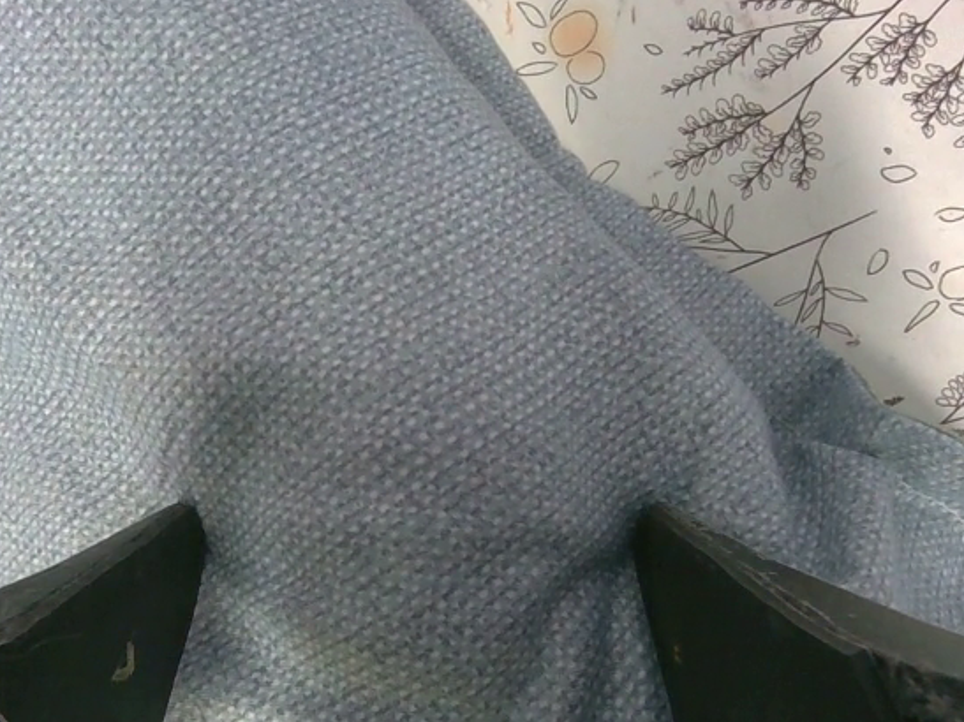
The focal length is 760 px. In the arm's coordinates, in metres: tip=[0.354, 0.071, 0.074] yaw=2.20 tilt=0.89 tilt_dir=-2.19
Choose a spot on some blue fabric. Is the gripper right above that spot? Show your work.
Blue fabric: pixel (196, 261)
Where the gripper would land: (417, 521)
Offset right in the image ≈ -0.037 m
Offset up in the image ≈ 0.049 m
Image right, in the arm's axes = (cos(yaw), sin(yaw)) = (cos(2.20), sin(2.20)) = (-0.589, 0.808)
Image up, in the arm's axes = (-sin(yaw), cos(yaw)) = (-0.808, -0.589)
Move = offset right * image right + offset up * image up = -0.037 * (-0.589, 0.808) + 0.049 * (-0.808, -0.589) = (-0.018, -0.059) m
Target = tip + move = (0.354, 0.071) + (-0.018, -0.059) = (0.336, 0.012) m
Distance to move = sqrt((-0.018)^2 + (-0.059)^2) = 0.062 m
Lined up (within 0.02 m)? 0.062 >= 0.02, so no
